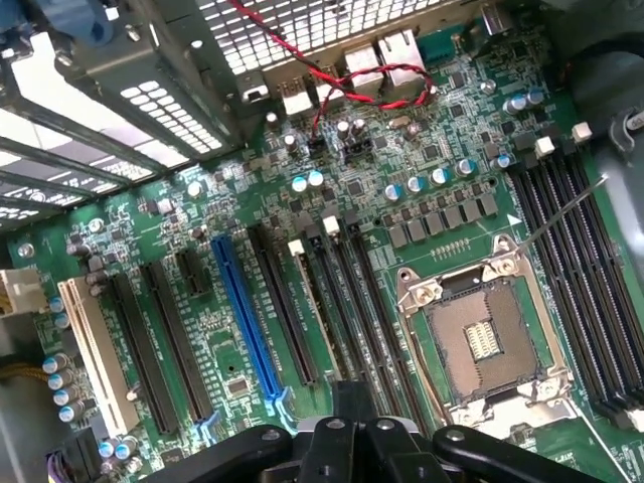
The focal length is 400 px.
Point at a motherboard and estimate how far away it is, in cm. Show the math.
Pixel: (298, 264)
Edges: (66, 421), (617, 229)
Size in pixels = √((617 - 66)² + (421 - 229)²) = 583 px
Real size ≈ 31.6 cm
Depth = focal length · real size / size in pixels = 400 · 31.6 / 583 = 21.7 cm
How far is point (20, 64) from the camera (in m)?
0.110
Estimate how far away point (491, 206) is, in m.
0.209
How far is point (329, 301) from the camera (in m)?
0.216
